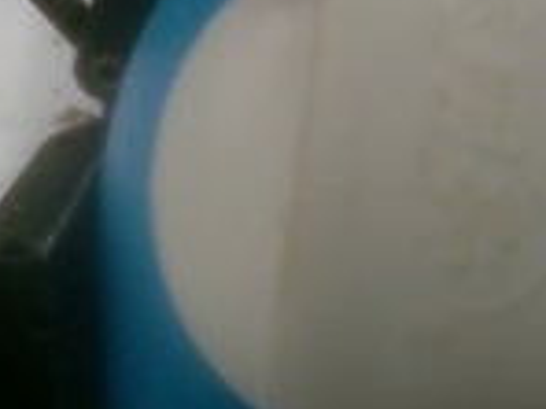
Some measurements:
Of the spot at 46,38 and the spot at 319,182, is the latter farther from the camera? Nope.
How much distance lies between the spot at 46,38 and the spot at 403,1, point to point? Approx. 26.7 centimeters.
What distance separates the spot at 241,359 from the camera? Approx. 6.5 centimeters.
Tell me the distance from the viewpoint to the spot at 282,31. Approx. 6.6 centimeters.
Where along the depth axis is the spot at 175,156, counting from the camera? Approx. 6.9 centimeters.
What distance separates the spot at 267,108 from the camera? Approx. 6.5 centimeters.
